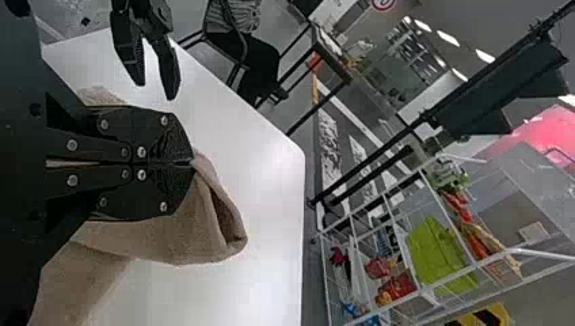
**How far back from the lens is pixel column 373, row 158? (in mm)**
roughly 2234 millimetres

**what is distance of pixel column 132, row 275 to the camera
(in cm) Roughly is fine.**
roughly 38 centimetres

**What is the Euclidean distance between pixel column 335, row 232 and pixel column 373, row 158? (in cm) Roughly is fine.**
roughly 64 centimetres

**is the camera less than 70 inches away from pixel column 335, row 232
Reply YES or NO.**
NO

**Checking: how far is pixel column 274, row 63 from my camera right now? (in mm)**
roughly 2176 millimetres

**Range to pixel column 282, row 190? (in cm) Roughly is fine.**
roughly 75 centimetres

